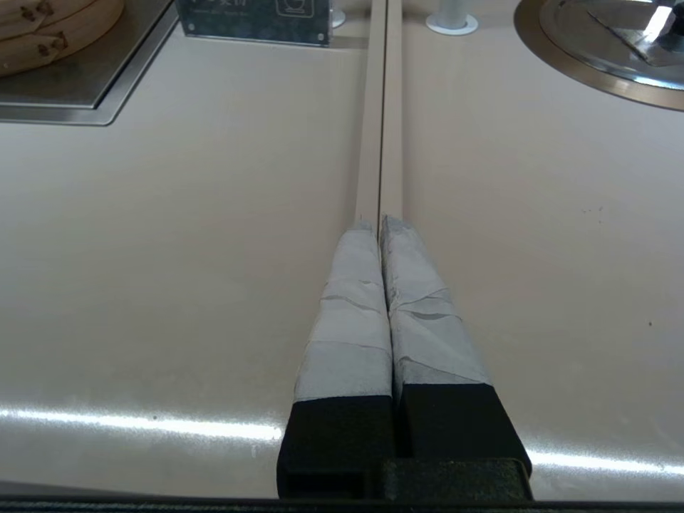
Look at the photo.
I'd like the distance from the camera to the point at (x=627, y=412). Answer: roughly 229 mm
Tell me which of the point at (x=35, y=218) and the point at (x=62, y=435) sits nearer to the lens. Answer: the point at (x=62, y=435)
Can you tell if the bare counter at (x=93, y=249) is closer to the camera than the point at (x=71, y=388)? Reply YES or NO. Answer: NO
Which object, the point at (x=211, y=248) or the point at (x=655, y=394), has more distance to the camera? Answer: the point at (x=211, y=248)
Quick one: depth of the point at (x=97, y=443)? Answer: roughly 211 mm
